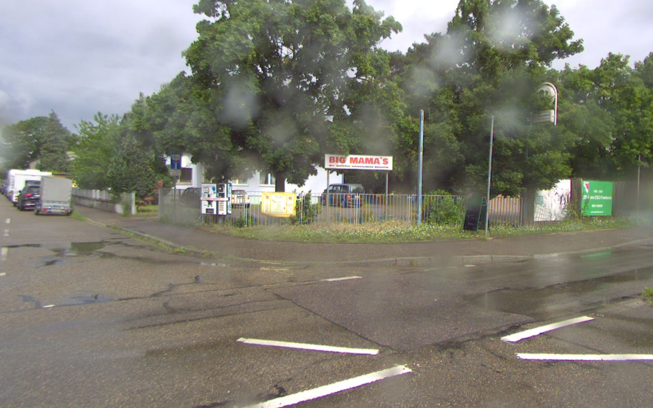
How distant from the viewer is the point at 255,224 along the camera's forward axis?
15.1 metres

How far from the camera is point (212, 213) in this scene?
16313mm

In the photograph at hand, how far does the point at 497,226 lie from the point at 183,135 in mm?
10690

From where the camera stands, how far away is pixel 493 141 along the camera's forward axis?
15.1m

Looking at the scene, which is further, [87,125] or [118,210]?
[87,125]

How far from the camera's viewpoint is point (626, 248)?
21.0ft

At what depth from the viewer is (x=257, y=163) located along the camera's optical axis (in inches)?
607

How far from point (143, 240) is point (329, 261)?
617 cm

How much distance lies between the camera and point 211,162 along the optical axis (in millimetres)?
16823

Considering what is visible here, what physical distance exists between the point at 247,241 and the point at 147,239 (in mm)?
3439

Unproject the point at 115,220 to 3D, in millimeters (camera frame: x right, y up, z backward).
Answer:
(-9209, -686, -19592)

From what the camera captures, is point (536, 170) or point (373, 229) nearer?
point (373, 229)

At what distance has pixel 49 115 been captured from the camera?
62.1m

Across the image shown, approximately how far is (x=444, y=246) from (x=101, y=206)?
24398 mm

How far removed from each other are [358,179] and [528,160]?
1379 inches

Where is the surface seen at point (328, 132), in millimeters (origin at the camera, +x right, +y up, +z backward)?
(63, 2372, -15285)

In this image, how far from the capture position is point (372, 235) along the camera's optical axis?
482 inches

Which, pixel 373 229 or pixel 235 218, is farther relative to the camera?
pixel 235 218

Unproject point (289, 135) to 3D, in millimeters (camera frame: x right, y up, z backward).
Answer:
(-1318, 2358, -15915)

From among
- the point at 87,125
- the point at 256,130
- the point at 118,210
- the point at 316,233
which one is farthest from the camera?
the point at 87,125

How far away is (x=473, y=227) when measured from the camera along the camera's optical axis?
13164 millimetres

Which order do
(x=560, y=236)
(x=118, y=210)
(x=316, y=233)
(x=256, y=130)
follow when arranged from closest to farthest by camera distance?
(x=316, y=233) < (x=560, y=236) < (x=256, y=130) < (x=118, y=210)

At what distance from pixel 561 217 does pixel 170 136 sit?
15144 millimetres
